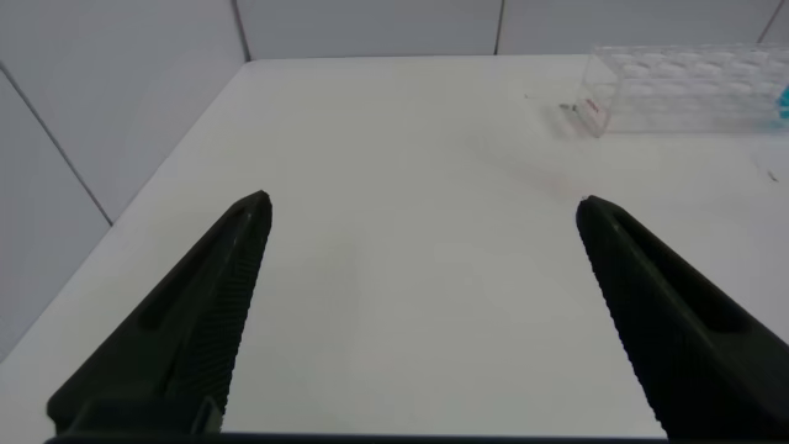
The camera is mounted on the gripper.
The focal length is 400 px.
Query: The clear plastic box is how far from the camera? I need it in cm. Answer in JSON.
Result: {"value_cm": 41.9}
